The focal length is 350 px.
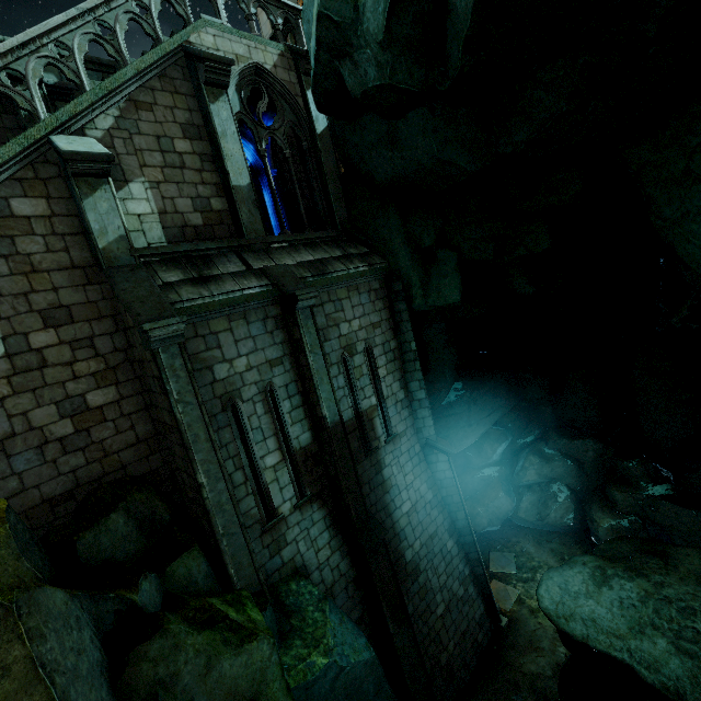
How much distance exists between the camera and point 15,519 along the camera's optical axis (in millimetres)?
4656

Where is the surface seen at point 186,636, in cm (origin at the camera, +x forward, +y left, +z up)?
(454, 212, -371)

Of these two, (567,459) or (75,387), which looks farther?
(567,459)

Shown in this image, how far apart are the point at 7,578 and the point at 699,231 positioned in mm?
11799

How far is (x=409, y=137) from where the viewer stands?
23.3 feet

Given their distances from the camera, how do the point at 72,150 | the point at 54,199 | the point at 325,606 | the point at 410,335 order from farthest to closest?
the point at 410,335 > the point at 325,606 > the point at 54,199 > the point at 72,150

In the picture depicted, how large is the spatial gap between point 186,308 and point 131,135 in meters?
4.06

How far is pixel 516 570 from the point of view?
15.2 meters

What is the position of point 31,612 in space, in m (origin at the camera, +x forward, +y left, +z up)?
(3.24, 2.95, -2.42)

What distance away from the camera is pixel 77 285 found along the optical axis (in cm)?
671

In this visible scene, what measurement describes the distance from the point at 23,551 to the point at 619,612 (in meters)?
11.0

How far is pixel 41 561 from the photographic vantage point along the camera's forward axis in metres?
4.87

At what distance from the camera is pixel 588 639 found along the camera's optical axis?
7617mm

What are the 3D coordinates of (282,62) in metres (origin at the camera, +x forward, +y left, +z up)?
(9.87, 1.93, 8.09)

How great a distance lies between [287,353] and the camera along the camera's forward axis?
8.61m

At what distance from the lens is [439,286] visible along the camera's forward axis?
10906mm

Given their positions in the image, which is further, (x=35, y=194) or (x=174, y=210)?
(x=174, y=210)

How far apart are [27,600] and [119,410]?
14.1 feet

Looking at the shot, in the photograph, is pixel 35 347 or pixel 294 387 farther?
pixel 294 387

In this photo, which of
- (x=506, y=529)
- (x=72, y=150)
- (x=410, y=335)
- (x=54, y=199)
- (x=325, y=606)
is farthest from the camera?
(x=506, y=529)

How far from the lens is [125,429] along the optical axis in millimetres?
7133

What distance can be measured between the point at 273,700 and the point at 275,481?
3.89 meters

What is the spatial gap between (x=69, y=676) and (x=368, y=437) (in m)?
7.74
